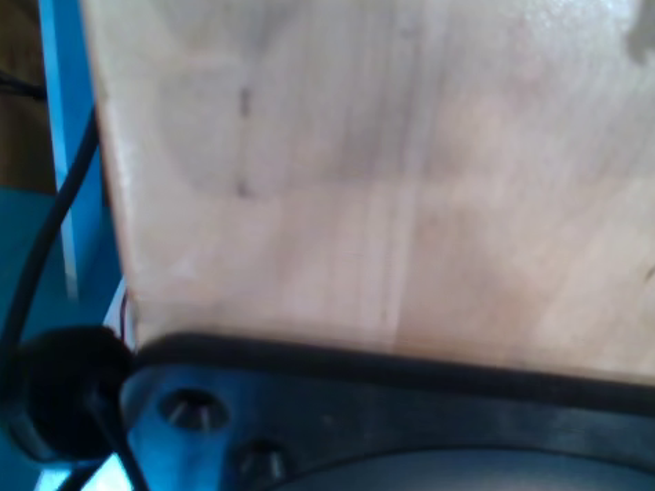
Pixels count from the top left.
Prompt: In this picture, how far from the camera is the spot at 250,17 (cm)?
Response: roughly 9.8 centimeters

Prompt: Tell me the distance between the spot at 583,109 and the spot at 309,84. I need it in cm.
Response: roughly 3.4 centimeters

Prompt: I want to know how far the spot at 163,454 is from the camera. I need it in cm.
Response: roughly 14.9 centimeters

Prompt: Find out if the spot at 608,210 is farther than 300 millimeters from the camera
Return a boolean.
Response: false

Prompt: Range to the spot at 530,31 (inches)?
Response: roughly 3.8 inches

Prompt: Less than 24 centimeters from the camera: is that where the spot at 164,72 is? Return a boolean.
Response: true

